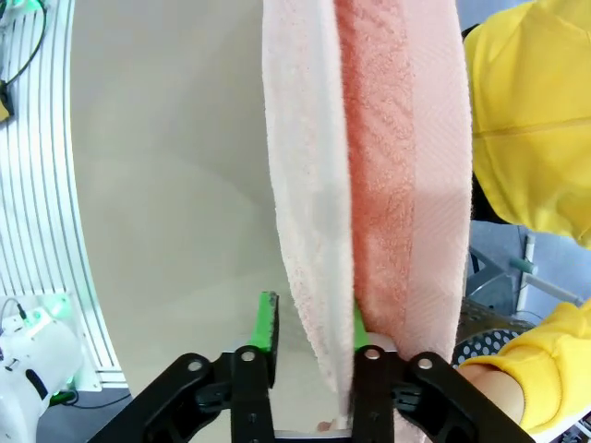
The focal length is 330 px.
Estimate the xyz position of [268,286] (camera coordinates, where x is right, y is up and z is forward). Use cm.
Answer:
(-4.1, -8.4, 47.2)

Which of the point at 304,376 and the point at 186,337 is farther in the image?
the point at 304,376

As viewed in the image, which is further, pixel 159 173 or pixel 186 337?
pixel 186 337

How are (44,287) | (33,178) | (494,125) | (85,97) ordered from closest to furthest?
(85,97) → (494,125) → (33,178) → (44,287)

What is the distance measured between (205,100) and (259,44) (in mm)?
106

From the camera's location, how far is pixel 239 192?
0.439 meters

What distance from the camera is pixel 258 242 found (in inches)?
17.99

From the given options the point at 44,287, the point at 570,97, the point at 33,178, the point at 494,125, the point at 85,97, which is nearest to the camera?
the point at 570,97

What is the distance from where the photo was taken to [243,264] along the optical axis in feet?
1.509

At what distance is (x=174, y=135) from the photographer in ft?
1.340

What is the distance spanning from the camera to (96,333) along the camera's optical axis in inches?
22.88

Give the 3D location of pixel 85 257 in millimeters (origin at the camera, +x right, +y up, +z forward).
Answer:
(-404, -55, 548)

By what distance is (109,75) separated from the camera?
374 millimetres

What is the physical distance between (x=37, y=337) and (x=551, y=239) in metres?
2.449

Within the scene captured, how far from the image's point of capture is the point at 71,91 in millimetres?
367

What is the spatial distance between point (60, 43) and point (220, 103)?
1.334 feet

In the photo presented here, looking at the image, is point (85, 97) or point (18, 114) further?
point (18, 114)

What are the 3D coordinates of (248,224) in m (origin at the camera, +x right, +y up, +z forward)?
(-0.065, 0.005, 0.450)

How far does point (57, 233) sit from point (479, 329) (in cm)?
70.2

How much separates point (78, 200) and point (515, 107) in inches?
25.01

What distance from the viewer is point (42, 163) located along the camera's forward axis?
0.499 m

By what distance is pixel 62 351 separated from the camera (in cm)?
51.4

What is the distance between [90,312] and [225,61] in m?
0.536
